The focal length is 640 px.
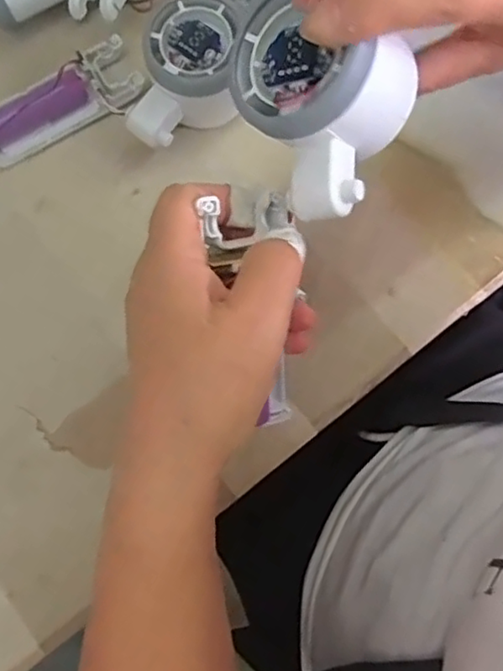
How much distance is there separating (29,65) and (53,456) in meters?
0.241

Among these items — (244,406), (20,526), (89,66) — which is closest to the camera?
(244,406)

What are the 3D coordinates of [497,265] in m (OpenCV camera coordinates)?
(0.137, -0.040, 0.363)

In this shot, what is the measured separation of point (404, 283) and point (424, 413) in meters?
0.112

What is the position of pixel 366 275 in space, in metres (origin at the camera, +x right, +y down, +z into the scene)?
(0.064, -0.034, 0.358)

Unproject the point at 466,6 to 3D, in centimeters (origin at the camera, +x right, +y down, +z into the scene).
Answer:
(6.7, -10.4, 19.9)

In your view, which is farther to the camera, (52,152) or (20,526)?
(52,152)

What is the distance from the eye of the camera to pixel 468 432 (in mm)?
406

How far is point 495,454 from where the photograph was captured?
0.379 metres

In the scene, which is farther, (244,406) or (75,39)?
(75,39)

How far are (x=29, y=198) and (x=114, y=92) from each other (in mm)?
81

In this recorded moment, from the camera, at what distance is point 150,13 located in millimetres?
395

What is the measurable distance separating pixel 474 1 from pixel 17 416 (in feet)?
0.934

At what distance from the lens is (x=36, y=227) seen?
36.4cm

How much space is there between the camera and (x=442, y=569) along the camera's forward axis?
35.1 cm

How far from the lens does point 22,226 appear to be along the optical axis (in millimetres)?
364

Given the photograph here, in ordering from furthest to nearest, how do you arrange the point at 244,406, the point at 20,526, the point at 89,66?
the point at 89,66 → the point at 20,526 → the point at 244,406

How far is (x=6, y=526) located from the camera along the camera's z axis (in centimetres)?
33.2

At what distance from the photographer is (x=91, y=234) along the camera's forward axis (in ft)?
1.197

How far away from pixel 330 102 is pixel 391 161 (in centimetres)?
14.7

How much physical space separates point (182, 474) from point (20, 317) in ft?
0.582

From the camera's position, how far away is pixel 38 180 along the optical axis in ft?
1.212

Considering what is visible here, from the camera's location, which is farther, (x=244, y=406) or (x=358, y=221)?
(x=358, y=221)
